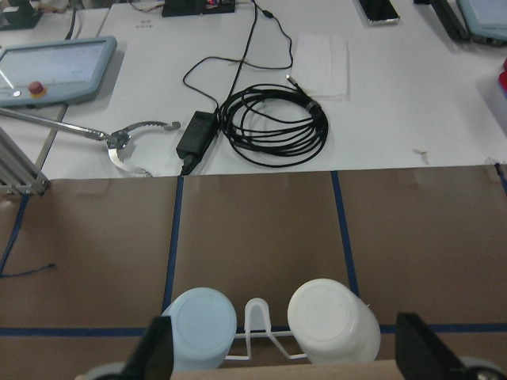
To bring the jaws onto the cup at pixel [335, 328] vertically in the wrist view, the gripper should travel 6 centimetres down.
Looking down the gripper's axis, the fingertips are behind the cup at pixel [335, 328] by 12 centimetres.
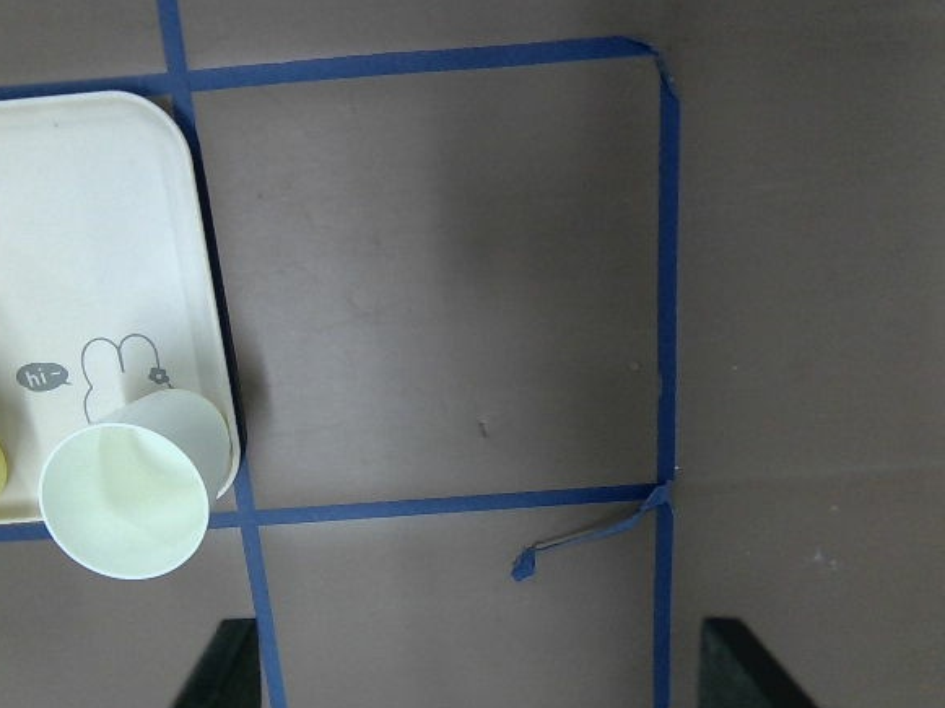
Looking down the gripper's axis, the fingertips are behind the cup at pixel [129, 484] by 24 centimetres.
